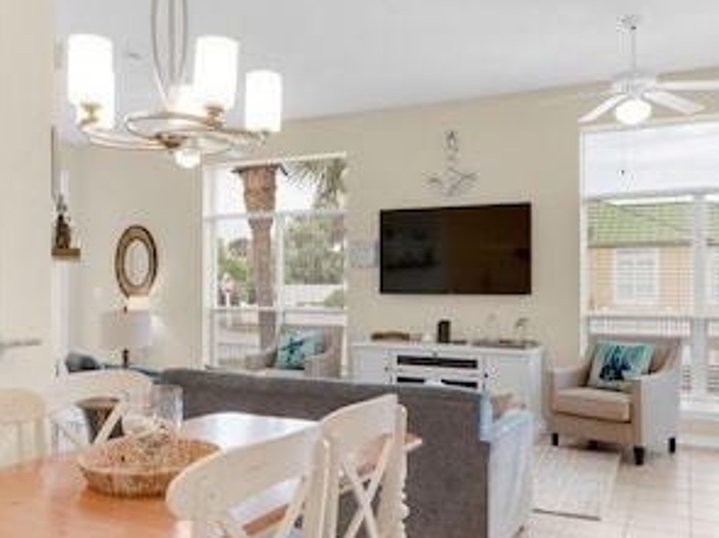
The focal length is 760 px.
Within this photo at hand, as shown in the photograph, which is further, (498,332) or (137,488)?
(498,332)

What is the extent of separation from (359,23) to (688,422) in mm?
3966

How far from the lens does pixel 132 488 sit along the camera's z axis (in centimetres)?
188

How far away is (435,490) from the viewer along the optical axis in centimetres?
340

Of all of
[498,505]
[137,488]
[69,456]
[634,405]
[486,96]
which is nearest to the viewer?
[137,488]

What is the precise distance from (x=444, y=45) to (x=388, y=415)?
3.77 metres

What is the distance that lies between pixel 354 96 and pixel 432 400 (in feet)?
12.9

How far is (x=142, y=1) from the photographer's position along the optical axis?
4.24 m

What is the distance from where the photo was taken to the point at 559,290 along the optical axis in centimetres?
652

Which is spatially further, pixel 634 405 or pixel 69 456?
pixel 634 405

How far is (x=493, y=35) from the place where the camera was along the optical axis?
5080 mm

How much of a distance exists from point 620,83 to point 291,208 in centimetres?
382

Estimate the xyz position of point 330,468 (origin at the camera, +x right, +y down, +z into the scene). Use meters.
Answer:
(-0.07, 0.47, 1.78)

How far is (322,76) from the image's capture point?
6007 millimetres

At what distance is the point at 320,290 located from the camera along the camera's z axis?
25.0ft

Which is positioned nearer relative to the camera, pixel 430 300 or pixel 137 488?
pixel 137 488

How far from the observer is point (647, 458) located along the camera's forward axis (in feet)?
18.3

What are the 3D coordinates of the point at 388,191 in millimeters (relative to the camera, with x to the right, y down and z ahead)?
(258, -738, 7189)

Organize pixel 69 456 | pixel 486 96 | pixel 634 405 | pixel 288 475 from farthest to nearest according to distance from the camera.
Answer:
pixel 486 96 > pixel 634 405 > pixel 69 456 > pixel 288 475

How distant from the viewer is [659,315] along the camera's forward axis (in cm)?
628

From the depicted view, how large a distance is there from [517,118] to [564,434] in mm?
2698

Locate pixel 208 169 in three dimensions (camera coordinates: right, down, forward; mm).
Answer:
(-1643, -1076, 8038)

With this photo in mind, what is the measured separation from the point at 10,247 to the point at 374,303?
4226 millimetres
